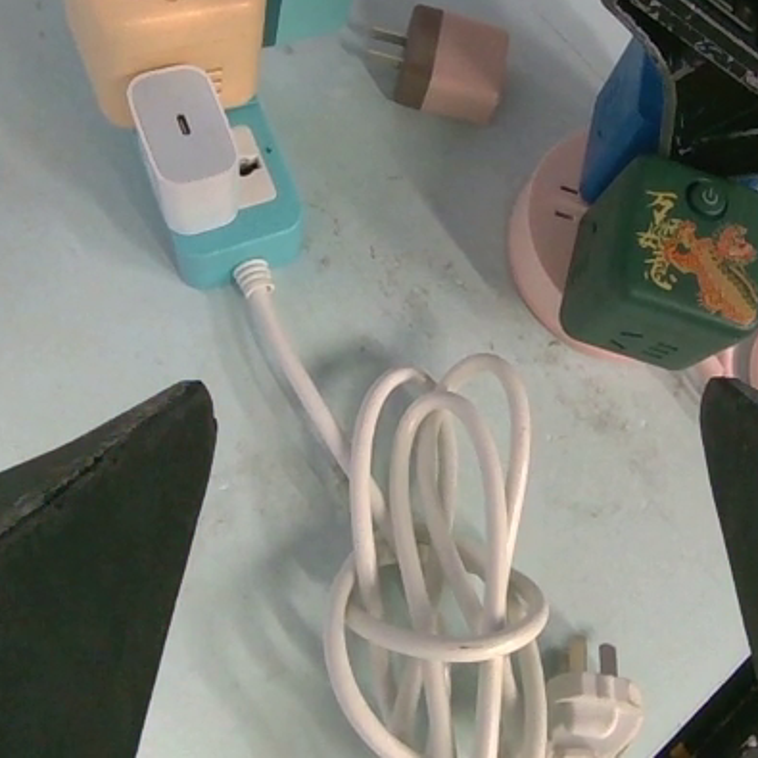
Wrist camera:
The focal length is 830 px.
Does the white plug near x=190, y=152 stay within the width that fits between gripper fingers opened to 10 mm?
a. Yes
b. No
b
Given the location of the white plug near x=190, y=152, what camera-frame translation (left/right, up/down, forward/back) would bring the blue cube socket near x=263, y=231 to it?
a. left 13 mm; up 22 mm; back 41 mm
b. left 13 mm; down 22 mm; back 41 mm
a
